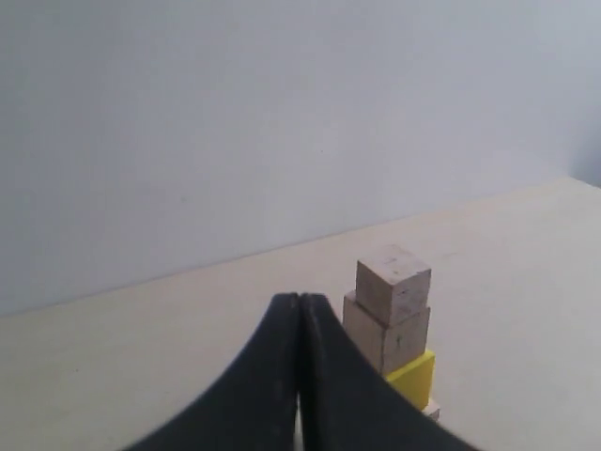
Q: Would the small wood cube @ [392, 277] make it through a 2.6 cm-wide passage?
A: No.
